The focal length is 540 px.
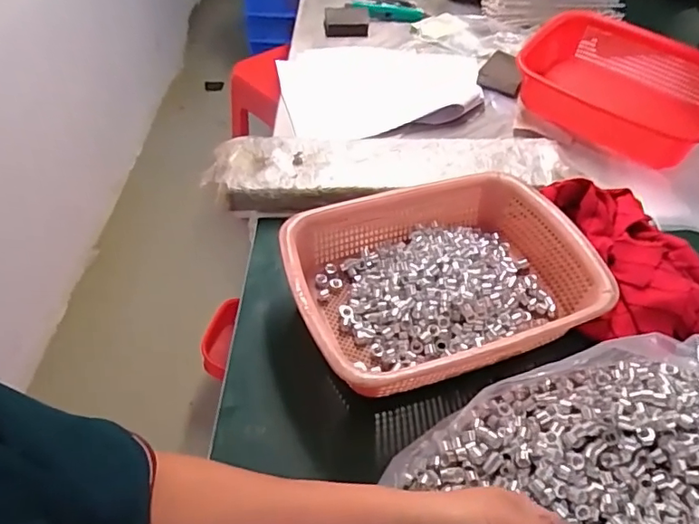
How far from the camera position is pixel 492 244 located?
616 mm

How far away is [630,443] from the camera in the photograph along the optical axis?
431mm

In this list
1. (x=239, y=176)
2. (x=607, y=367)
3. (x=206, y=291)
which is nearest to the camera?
(x=607, y=367)

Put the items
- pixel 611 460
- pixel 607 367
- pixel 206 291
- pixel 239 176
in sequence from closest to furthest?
pixel 611 460 → pixel 607 367 → pixel 239 176 → pixel 206 291

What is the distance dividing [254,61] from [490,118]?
30.23 inches

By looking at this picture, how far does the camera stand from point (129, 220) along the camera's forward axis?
5.795 ft

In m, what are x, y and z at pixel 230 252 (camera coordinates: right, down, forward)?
(-0.392, -0.033, 1.772)

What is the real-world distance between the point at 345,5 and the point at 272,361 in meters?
0.756

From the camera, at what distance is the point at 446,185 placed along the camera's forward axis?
0.602 metres

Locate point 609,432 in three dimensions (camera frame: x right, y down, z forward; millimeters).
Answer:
(211, 138, 436)

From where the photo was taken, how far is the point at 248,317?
0.557 m

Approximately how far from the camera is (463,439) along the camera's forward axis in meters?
0.441

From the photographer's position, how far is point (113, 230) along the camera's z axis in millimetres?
1775

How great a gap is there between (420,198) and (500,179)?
0.095 metres

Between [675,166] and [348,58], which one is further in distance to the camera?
[348,58]

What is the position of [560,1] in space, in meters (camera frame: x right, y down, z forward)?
(0.404, -0.501, 1.040)

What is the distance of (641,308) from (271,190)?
1.387 feet

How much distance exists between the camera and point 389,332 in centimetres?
52.7

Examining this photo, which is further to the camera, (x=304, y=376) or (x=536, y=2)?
(x=536, y=2)

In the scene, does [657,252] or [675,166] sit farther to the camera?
[675,166]

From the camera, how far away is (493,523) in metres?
0.329

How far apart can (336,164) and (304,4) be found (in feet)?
1.889

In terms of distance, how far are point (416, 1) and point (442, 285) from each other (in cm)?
80.3
